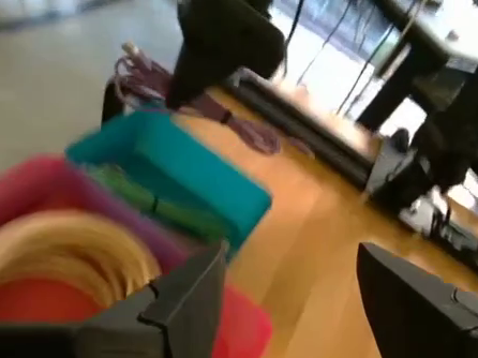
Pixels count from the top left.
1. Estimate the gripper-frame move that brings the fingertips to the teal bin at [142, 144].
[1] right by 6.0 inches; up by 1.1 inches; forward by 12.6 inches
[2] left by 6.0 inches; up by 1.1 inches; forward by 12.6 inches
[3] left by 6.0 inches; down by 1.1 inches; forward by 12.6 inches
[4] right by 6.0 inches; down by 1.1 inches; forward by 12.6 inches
[3]
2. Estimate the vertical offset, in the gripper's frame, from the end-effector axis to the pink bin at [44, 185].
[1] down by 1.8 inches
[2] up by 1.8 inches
[1]
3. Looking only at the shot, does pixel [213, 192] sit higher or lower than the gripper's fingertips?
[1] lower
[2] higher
[2]
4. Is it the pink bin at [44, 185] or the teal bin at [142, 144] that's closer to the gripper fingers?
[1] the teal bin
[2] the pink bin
[2]
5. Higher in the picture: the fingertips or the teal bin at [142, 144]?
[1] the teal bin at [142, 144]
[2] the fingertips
[1]
